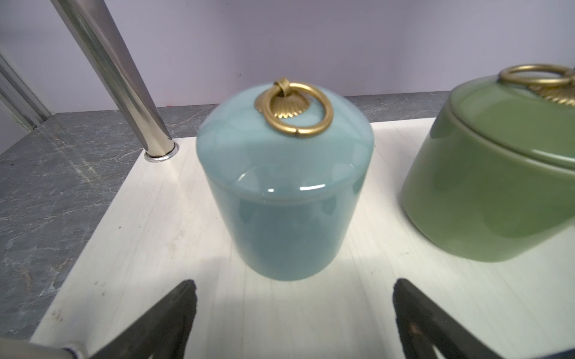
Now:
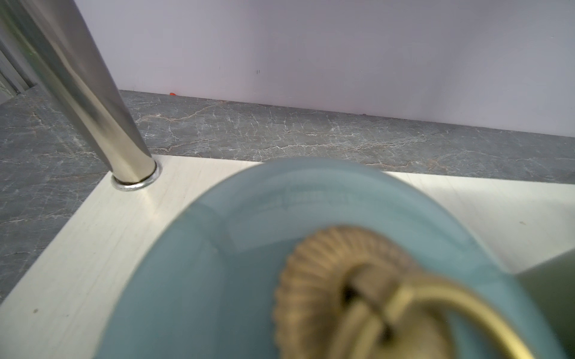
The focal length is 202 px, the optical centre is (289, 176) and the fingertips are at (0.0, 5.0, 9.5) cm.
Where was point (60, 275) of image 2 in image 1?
[128, 210]
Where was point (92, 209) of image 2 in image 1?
[136, 175]
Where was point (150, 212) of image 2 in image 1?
[177, 171]
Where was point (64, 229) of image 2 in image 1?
[121, 188]
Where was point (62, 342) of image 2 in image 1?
[141, 238]
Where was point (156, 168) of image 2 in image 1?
[174, 146]
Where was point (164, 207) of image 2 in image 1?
[187, 166]
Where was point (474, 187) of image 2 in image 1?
[412, 125]
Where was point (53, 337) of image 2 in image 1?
[135, 236]
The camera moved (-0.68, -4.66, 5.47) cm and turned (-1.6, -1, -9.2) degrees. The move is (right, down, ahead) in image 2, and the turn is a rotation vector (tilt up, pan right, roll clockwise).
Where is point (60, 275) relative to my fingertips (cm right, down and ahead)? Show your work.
Same point in image 1: (128, 210)
Lens distortion: small
With the camera's turn undone = (128, 210) rotated by (1.6, 1, 9.2) degrees = (131, 178)
Disparity in y = 178 − 275 = -97 px
Pixels from centre = 178 − 176 = 2 px
Depth = (focal length × move down − pixels from centre × move ahead) ÷ disparity = (202 × (-4.66) − 2 × 5.47) ÷ (-97) = (-941.32 − 10.94) ÷ (-97) = -952.26 ÷ (-97) = 9.8 cm
Right of the camera ≈ -11.2 cm
Down from the camera ≈ 4.5 cm
Offset = (right, down, depth) − fingertips = (-11.2, 4.5, 9.8) − (0.0, 5.0, 9.5) = (-11.2, -0.5, 0.3) cm
Between the fingers? no
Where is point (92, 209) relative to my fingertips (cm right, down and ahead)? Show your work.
Same point in image 1: (136, 175)
Lens distortion: small
With the camera's turn undone = (136, 175) rotated by (1.6, 1, 9.2) degrees = (144, 146)
Disparity in y = 146 − 209 = -63 px
Pixels from centre = 146 − 176 = -30 px
Depth = (focal length × move down − pixels from centre × move ahead) ÷ disparity = (202 × (-4.66) − (-30) × 5.47) ÷ (-63) = (-941.32 − (-164.1)) ÷ (-63) = -777.22 ÷ (-63) = 12.3 cm
Right of the camera ≈ -12.1 cm
Down from the camera ≈ 1.9 cm
Offset = (right, down, depth) − fingertips = (-12.1, 1.9, 12.3) − (0.0, 5.0, 9.5) = (-12.1, -3.1, 2.8) cm
Between the fingers? no
